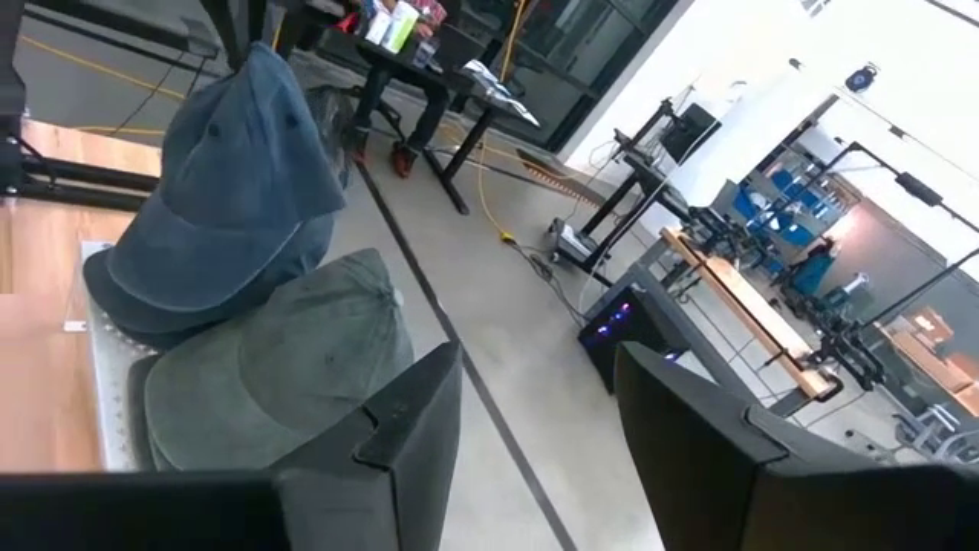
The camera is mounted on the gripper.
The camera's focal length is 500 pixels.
Report the distance the blue hat at pixel <250, 182> lies ahead of the fingertips along the gripper's heading. Measure in centimetres. Return JSON. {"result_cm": 32.5}
Compared with the jaws, is the blue hat at pixel <250, 182> on the left or the right? Return JSON. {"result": "left"}
